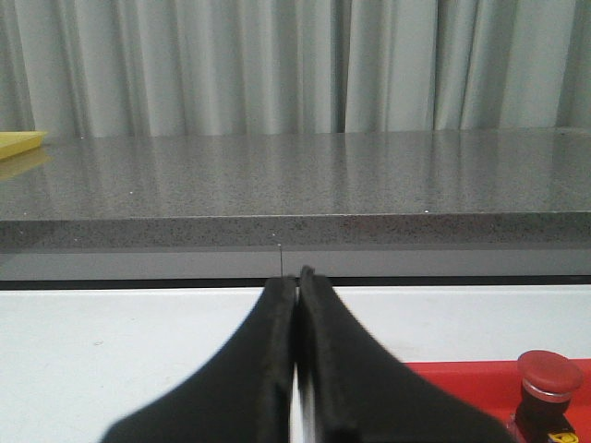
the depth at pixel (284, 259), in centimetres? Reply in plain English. Pixel (284, 259) sits 57.9cm from the camera.
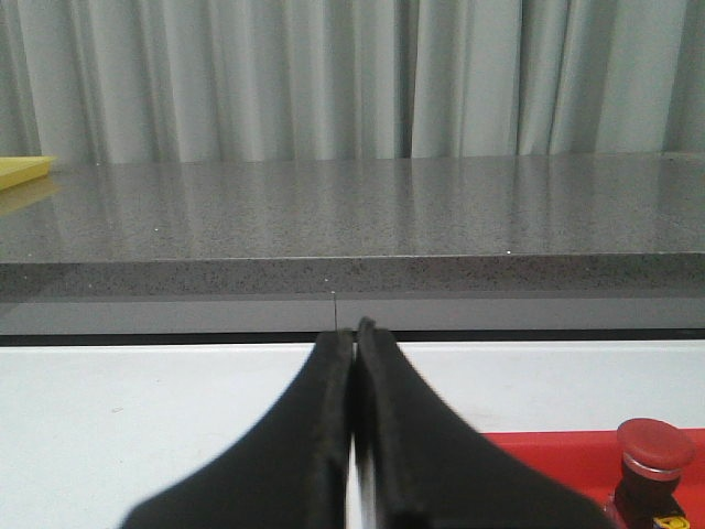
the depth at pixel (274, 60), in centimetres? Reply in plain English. Pixel (274, 60) sits 105.4cm from the camera.
